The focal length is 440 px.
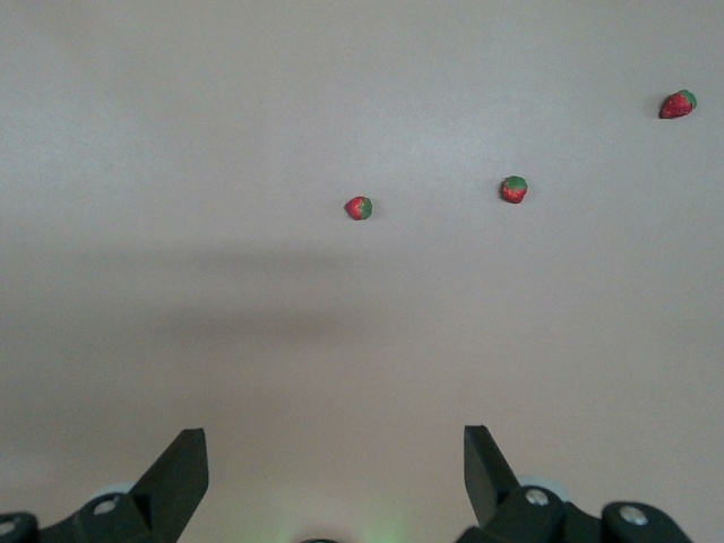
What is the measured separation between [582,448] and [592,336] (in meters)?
0.18

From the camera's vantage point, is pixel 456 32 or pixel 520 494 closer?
pixel 520 494

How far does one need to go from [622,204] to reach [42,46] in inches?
31.67

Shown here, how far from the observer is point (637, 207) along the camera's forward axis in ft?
1.95

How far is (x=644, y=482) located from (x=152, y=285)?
2.630 feet

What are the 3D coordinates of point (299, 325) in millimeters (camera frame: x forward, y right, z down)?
(636, -95, 75)

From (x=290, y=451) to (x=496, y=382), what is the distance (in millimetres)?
330

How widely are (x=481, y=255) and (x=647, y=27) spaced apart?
0.36 meters

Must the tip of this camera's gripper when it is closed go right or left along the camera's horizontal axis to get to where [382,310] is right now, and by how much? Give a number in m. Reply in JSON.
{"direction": "right", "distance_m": 0.037}

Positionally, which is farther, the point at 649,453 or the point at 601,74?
the point at 649,453

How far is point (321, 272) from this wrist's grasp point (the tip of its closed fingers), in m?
0.46

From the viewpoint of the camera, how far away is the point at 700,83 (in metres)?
0.57

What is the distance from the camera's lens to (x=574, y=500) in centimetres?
68.0

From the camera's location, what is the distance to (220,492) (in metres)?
0.69

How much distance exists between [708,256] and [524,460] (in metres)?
0.40

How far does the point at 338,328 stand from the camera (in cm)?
63.6

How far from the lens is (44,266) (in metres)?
0.62

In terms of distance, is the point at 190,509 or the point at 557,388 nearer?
the point at 190,509

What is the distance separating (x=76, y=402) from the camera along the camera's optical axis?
66.2cm

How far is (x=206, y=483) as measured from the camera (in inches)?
6.12

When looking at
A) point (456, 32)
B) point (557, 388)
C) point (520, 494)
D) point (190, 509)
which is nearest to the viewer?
point (520, 494)

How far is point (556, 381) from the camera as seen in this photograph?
0.65 meters

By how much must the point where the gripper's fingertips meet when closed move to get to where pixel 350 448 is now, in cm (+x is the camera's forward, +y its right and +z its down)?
(50.5, -1.2, 20.9)

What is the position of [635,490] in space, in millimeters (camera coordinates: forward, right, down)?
(675, 421, 338)

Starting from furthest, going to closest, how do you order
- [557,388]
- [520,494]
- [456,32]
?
[557,388], [456,32], [520,494]

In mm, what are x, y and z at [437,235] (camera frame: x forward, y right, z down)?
(609, 100, -52)

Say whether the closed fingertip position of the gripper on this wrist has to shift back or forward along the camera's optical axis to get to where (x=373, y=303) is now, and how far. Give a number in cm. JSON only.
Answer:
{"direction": "forward", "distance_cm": 46.5}
